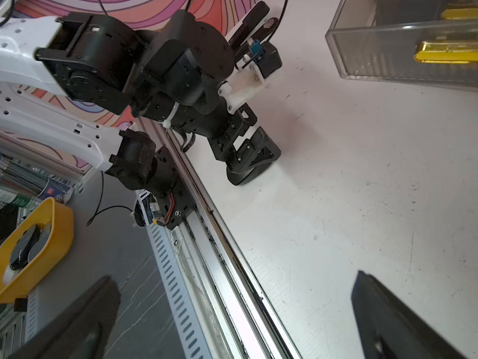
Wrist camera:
Q1. Along the approach vector, what's the offset from the TCP to the pulled-out smoky-grey drawer at pixel [398, 51]? A rough figure will do.
A1. Approx. 157 millimeters.

Q2. Is the pulled-out smoky-grey drawer at pixel [398, 51] leftwards compared to the claw? Write 1 for yes and 0 for no.
A2. 0

Q3. For the hand to aim right at the pulled-out smoky-grey drawer at pixel [398, 51], up or down according to its camera?
A3. Up.

